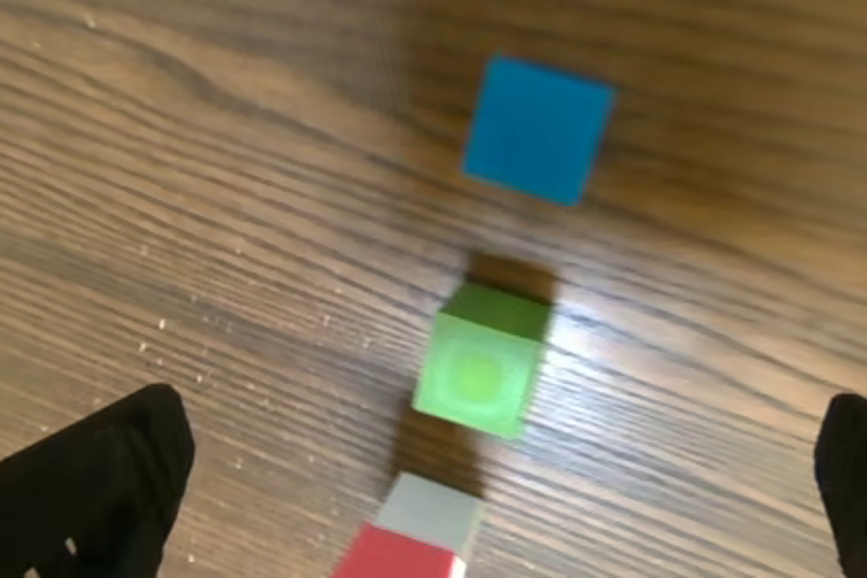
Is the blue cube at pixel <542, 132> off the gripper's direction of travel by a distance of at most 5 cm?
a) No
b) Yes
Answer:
b) Yes
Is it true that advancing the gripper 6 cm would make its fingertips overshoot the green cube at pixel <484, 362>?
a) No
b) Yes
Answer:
b) Yes
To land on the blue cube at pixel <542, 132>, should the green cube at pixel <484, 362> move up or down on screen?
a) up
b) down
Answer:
a) up
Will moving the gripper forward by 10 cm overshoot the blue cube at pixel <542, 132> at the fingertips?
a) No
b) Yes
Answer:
b) Yes
